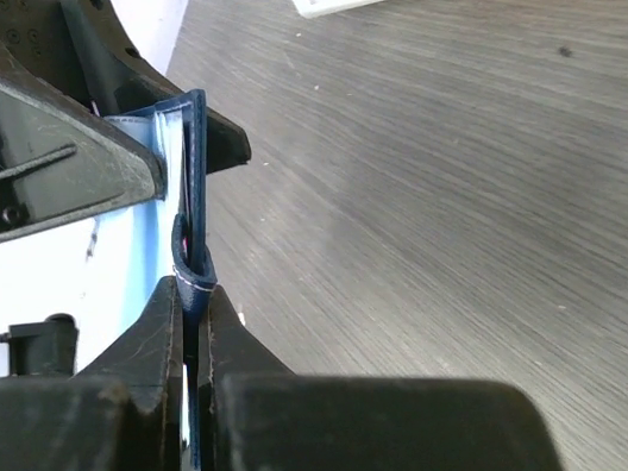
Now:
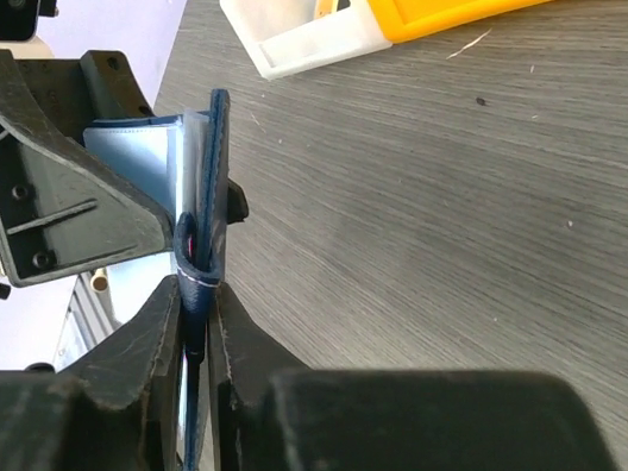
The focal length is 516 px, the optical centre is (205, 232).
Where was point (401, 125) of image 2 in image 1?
[462, 76]
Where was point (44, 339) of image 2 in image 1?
[64, 282]
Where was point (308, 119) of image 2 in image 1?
[351, 64]
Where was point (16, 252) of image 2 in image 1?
moved
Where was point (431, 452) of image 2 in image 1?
on the gripper
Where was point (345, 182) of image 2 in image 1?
[391, 139]
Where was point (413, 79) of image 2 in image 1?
[480, 21]
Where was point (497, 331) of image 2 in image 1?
[563, 320]
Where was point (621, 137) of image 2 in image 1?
out of view
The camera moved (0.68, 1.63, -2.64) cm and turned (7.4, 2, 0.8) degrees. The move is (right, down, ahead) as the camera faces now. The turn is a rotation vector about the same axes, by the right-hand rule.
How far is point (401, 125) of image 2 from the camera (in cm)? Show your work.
Same point in image 1: (462, 76)
Lens distortion: small
With the camera's turn undone = (462, 76) rotated by (-7.4, -2, -0.8) degrees = (431, 145)
Parallax in x = 431 - 401 = 30 px
Pixels from centre = 431 - 205 = 226 px
Depth = (focal length * move right - pixels from centre * move ahead) / parallax = (516 * 0.68 - 226 * (-2.64)) / 30 = (350.88 - (-596.64)) / 30 = 947.52 / 30 = 31.6 cm
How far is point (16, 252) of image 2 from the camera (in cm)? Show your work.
Same point in image 1: it moved, so can't triangulate
Estimated depth: about 20.8 cm
